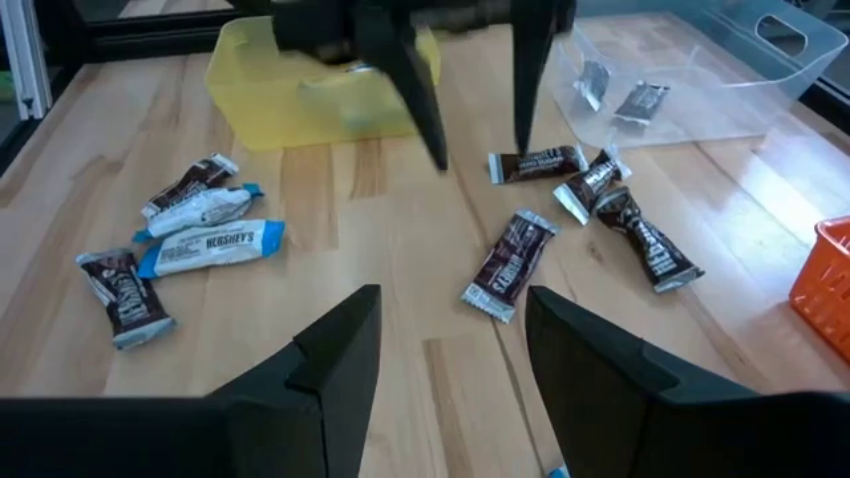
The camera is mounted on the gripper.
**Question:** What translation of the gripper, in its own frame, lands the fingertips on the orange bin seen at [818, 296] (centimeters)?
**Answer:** Move 21.3 cm to the right, 6.0 cm down and 11.8 cm forward.

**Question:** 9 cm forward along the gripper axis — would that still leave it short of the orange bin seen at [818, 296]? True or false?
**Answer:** true

